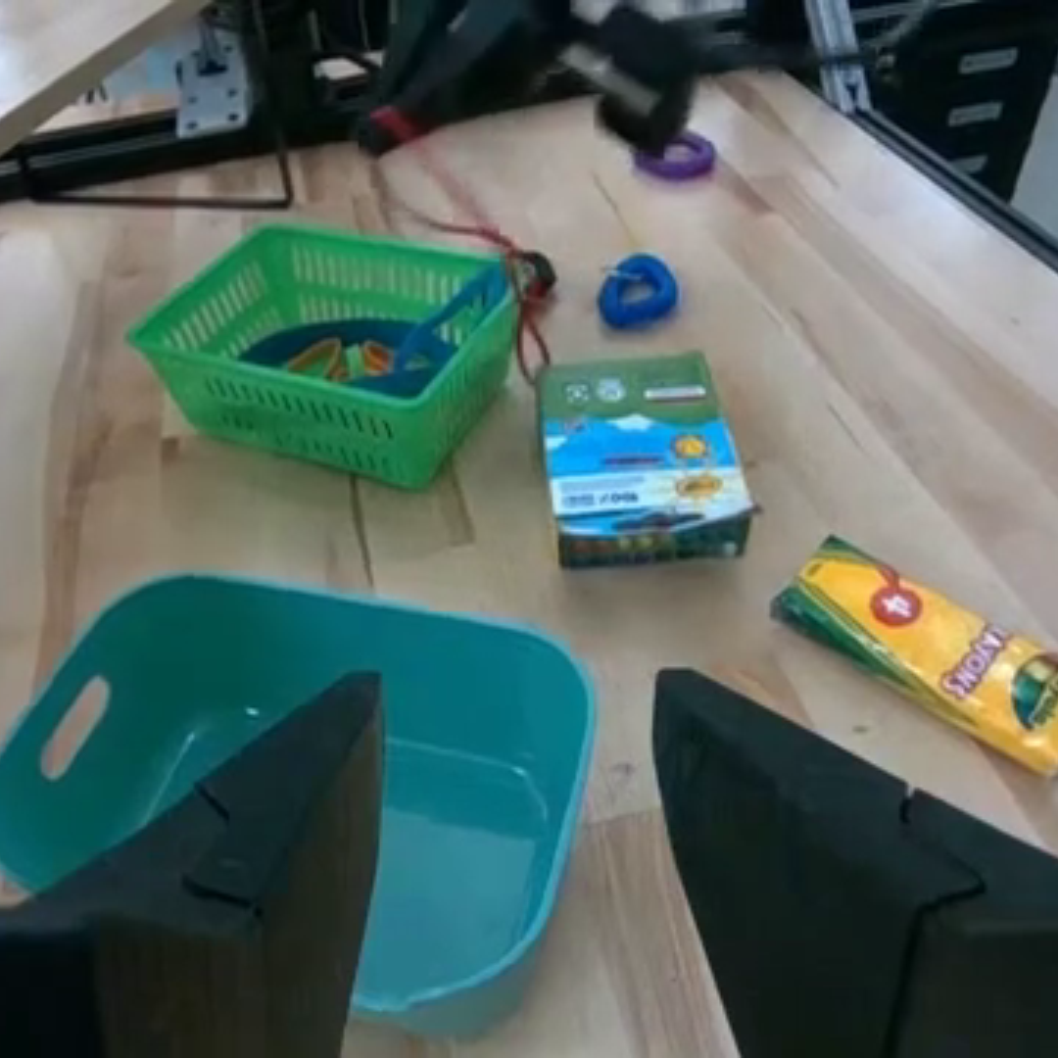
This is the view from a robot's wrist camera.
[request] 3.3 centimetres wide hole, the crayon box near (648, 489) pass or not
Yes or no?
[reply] No
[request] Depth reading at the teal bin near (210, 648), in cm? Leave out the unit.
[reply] 30.7
